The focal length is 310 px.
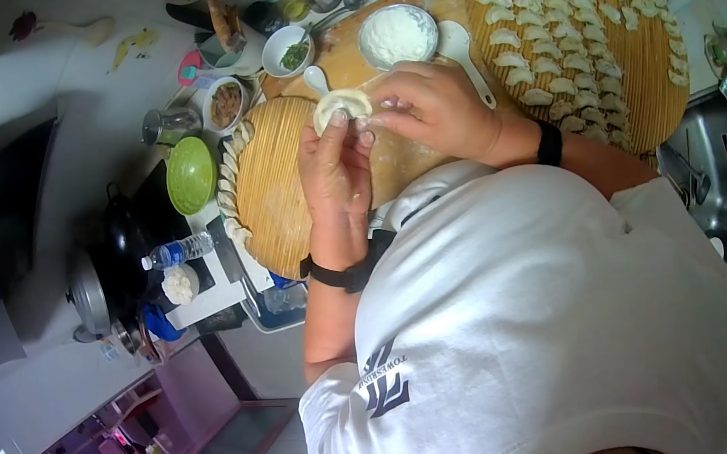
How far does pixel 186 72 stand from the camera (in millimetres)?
555

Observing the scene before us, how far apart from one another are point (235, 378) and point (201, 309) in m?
1.437

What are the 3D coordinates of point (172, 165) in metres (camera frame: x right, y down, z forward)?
(-0.528, -0.177, 0.721)

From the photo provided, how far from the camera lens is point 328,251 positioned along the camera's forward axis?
33.0 centimetres

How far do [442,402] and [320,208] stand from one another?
0.219 m

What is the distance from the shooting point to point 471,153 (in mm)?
279

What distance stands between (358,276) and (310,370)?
144 millimetres

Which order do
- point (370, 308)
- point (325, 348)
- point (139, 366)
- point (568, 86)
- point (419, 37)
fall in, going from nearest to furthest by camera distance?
point (370, 308)
point (325, 348)
point (568, 86)
point (419, 37)
point (139, 366)

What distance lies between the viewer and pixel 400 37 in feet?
1.590

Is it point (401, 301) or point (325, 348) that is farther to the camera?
point (325, 348)

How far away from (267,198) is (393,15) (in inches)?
18.24

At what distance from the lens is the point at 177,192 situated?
0.731 metres

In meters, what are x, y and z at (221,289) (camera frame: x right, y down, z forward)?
(-0.419, 0.180, 0.826)

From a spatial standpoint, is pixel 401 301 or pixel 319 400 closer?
pixel 401 301

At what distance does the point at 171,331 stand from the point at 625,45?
1.615 meters

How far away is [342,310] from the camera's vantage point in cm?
35.1

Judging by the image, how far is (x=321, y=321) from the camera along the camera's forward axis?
14.11 inches

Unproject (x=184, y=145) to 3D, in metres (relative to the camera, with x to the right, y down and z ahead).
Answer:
(-0.473, -0.219, 0.692)

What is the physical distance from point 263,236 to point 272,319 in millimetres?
337

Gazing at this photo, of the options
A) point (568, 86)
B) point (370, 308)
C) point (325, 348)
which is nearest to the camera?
point (370, 308)

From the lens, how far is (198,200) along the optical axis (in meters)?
0.737

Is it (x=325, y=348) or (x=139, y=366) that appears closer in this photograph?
(x=325, y=348)

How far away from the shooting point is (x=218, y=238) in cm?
80.7
